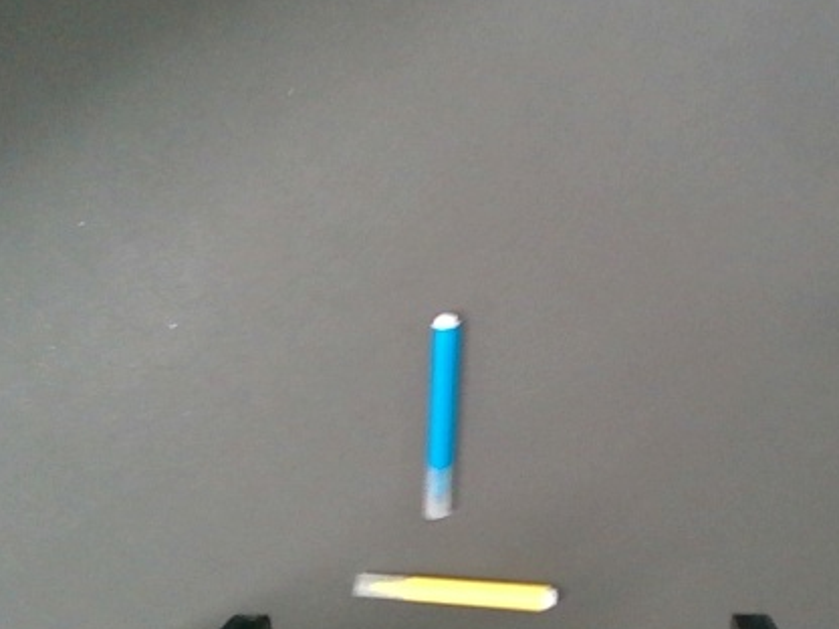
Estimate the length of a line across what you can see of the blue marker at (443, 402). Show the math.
True size ≈ 13.8 cm
Endpoints: (437, 519), (448, 314)
Size in the image = √((448 − 437)² + (519 − 314)²) = 205 px
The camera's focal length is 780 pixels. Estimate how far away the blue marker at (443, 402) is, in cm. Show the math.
Distance from the camera = focal length × true size / size in the image = 780 × 13.8 / 205 = 52.5 cm
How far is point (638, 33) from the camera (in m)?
0.445
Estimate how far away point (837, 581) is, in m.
0.517
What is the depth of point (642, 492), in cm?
50.8
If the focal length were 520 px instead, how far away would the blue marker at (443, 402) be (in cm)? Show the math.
Distance from the camera = focal length × true size / size in the image = 520 × 13.8 / 205 = 35.0 cm
